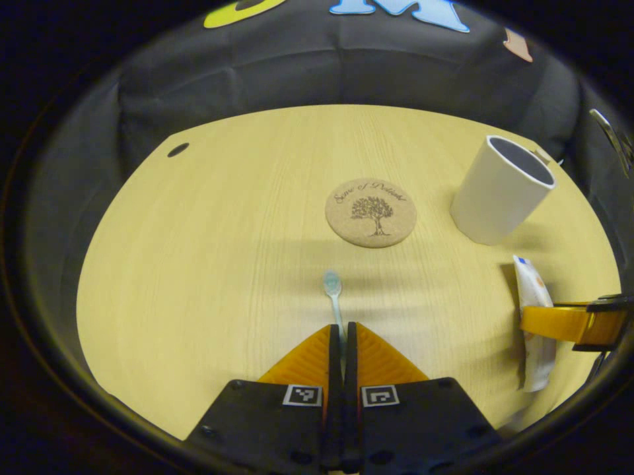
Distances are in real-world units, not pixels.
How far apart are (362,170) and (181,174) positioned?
326 mm

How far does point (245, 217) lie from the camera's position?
246mm

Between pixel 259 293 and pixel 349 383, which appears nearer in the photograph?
pixel 349 383

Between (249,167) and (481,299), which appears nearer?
(481,299)

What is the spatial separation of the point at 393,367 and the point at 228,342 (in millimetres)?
151

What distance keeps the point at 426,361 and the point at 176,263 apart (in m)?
0.293

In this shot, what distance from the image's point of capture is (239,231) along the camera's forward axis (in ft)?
0.768

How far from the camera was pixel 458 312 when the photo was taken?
0.156 m

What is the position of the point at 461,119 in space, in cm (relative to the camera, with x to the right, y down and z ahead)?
(39.2, -39.4, 40.5)

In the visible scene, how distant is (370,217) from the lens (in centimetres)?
22.4

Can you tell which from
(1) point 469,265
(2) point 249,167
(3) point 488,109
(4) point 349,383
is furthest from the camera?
(3) point 488,109

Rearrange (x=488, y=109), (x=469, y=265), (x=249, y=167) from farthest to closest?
1. (x=488, y=109)
2. (x=249, y=167)
3. (x=469, y=265)

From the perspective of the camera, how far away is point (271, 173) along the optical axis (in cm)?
28.8

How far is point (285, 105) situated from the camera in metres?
0.522

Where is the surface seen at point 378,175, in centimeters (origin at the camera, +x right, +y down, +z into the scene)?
(8.1, -9.8, 26.9)

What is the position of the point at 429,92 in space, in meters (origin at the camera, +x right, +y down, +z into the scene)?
(0.310, -0.498, 0.417)

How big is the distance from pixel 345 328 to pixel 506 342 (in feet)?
0.579

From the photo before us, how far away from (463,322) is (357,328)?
0.111 meters

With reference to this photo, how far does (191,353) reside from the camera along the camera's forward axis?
157 millimetres

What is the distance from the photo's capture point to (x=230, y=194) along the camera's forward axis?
0.892ft

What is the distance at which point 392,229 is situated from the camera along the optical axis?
21.3 centimetres

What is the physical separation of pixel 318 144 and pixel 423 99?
442mm
